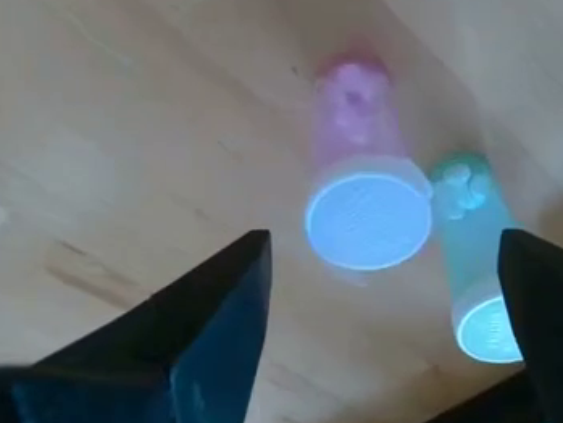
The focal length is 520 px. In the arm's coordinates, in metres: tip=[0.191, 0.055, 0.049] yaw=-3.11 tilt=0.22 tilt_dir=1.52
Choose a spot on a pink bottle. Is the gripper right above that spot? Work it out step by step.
Pink bottle: at (355, 180)
Where the gripper would land: (395, 227)
Gap right in the picture ≈ -0.009 m
Gap up in the picture ≈ 0.013 m
Picture right, in the arm's axes = (cos(yaw), sin(yaw)) = (cos(-3.11), sin(-3.11)) = (-1.000, -0.032)
Picture up, in the arm's axes = (-sin(yaw), cos(yaw)) = (0.032, -1.000)
Move = gap right × picture right + gap up × picture up = -0.009 × (-1.000, -0.032) + 0.013 × (0.032, -1.000) = (0.009, -0.013) m
Target = tip + move = (0.191, 0.055) + (0.009, -0.013) = (0.200, 0.042) m
Distance to move = √(0.009² + (-0.013)²) = 0.016 m
Lined up (within 0.02 m)? 0.016 < 0.02, so yes
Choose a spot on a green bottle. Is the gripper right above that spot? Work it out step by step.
Green bottle: at (478, 260)
Where the gripper would land: (395, 227)
Gap right in the picture ≈ 0.024 m
Gap up in the picture ≈ -0.025 m
Picture right, in the arm's axes = (cos(yaw), sin(yaw)) = (cos(-3.11), sin(-3.11)) = (-1.000, -0.032)
Picture up, in the arm's axes = (-sin(yaw), cos(yaw)) = (0.032, -1.000)
Move = gap right × picture right + gap up × picture up = 0.024 × (-1.000, -0.032) + (-0.025) × (0.032, -1.000) = (-0.025, 0.024) m
Target = tip + move = (0.191, 0.055) + (-0.025, 0.024) = (0.166, 0.079) m
Distance to move = √((-0.025)² + 0.024²) = 0.035 m
Lined up (within 0.02 m)? 0.035 ≥ 0.02, so no
